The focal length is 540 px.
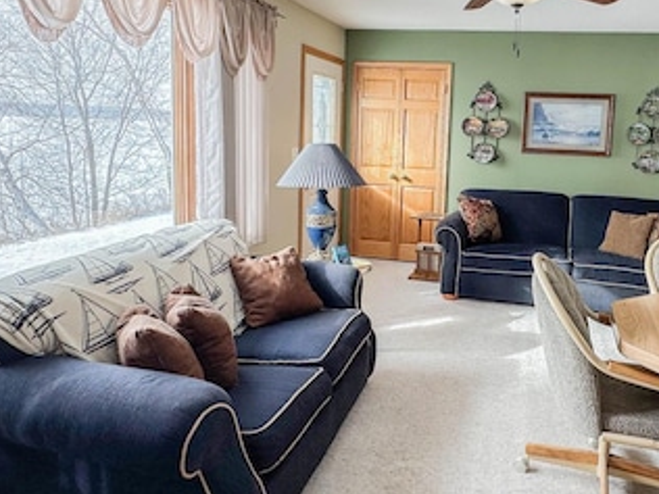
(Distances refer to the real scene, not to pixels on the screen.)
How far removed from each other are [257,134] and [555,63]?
2.97 meters

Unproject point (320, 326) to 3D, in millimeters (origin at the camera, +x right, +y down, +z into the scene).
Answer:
(-15, 355, 2631)

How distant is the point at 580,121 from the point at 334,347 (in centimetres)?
369

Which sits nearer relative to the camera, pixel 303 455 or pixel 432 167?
pixel 303 455

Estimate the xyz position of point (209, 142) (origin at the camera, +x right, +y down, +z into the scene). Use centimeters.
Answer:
(-69, -66, 346)

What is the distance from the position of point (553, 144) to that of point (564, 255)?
126cm

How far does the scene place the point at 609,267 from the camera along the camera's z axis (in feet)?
12.9

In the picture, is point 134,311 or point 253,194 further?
point 253,194

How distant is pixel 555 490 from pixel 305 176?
202cm

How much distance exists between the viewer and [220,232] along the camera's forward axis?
2942 millimetres

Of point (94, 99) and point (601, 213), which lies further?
point (601, 213)

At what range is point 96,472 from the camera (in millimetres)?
1798

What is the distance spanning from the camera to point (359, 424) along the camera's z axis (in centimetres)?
265

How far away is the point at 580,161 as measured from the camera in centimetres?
485

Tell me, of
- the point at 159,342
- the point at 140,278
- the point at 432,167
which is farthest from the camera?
the point at 432,167

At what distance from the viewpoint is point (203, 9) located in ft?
10.1

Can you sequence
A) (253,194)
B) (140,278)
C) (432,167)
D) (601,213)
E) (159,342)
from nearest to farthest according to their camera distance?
(159,342) < (140,278) < (253,194) < (601,213) < (432,167)

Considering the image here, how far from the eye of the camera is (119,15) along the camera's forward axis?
8.44ft

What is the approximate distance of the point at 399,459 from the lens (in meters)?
2.37

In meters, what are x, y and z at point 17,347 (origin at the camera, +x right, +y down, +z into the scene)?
(-0.90, 0.28, 1.86)

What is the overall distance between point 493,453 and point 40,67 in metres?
2.52

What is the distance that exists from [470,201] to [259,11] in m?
2.34

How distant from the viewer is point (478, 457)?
7.71 ft
